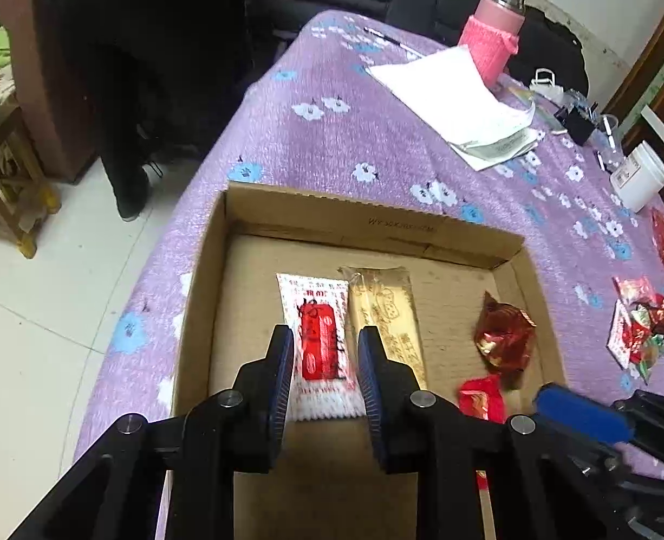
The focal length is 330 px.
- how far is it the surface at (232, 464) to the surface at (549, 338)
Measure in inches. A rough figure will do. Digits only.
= 8
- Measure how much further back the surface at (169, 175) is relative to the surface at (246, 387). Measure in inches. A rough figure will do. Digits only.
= 41
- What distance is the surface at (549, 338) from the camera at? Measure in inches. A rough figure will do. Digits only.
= 7
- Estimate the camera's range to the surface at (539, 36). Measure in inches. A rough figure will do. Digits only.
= 40
